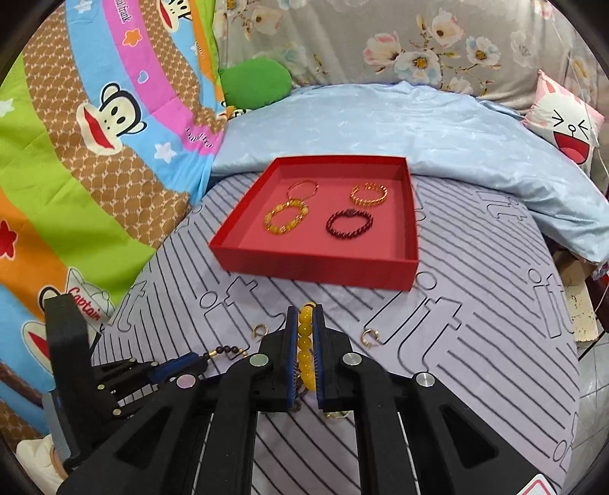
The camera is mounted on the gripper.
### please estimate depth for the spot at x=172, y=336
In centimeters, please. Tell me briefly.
Depth: 25.2 centimeters.

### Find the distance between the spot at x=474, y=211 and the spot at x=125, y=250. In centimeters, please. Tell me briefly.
Roughly 63.2 centimeters in a straight line.

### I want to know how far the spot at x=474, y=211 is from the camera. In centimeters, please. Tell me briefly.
Around 30.3 centimeters.

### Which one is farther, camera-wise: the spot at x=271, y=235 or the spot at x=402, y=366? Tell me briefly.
The spot at x=271, y=235 is further.

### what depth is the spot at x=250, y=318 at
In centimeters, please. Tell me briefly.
The camera is 25.6 centimeters from the spot at x=250, y=318.

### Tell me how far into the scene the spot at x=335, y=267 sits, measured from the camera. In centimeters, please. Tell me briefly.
Depth: 23.6 centimeters.

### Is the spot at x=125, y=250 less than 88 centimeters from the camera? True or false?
true

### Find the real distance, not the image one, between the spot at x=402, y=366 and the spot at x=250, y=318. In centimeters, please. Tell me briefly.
About 17.0 centimeters, straight-line.

